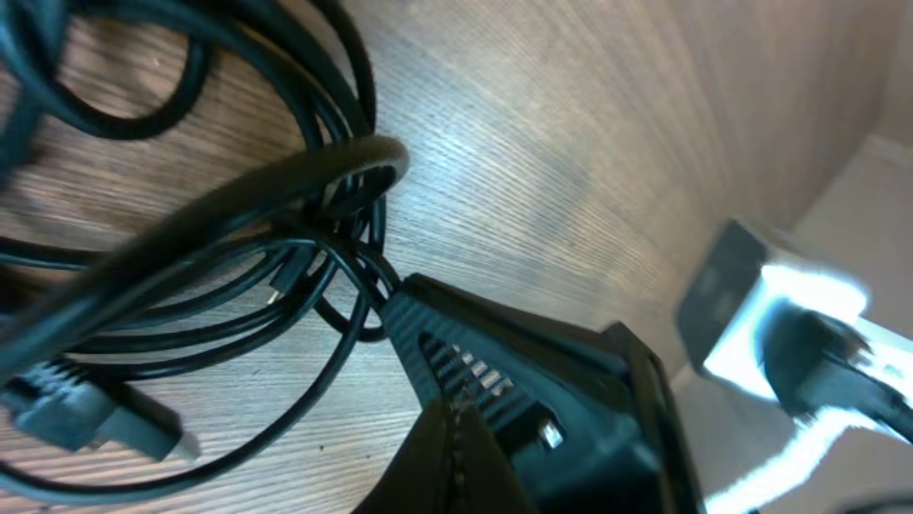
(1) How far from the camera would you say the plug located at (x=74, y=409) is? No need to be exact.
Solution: 14 cm
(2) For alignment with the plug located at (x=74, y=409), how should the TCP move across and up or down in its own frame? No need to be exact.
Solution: left: 11 cm; down: 3 cm
